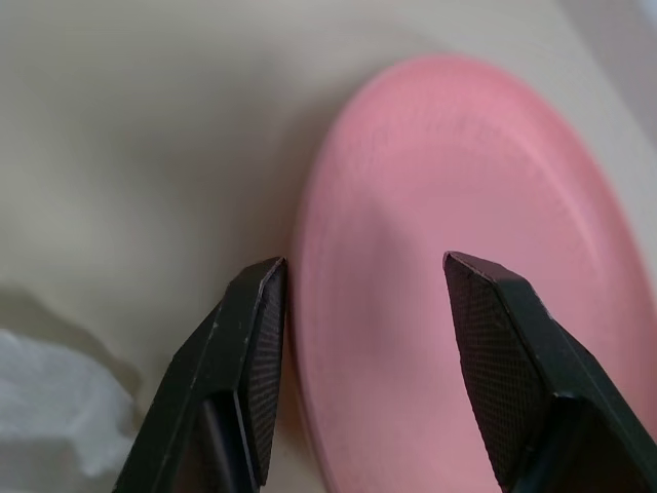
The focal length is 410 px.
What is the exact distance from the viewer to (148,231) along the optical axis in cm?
10.1

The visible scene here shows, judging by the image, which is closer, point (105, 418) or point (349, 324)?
point (105, 418)

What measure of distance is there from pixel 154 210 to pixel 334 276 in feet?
0.17

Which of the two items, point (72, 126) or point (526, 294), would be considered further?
point (72, 126)

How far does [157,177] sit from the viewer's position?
0.11m

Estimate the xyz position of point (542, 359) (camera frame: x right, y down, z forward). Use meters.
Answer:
(0.034, 0.018, 0.062)

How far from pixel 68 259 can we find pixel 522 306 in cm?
9.4

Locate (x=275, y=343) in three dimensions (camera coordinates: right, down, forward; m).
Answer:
(-0.010, 0.020, 0.083)

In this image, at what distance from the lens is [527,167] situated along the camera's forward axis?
0.20 metres

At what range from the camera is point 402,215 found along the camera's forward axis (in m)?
0.14

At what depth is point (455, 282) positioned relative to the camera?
0.10 metres

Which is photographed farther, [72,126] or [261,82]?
[261,82]

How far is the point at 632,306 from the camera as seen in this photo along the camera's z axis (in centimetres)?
21.3

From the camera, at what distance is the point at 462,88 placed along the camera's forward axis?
0.17m

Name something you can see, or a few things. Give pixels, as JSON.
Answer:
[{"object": "pink plate", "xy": [400, 267]}]

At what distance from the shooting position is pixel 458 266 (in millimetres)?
95

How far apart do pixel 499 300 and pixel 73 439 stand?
0.09 meters
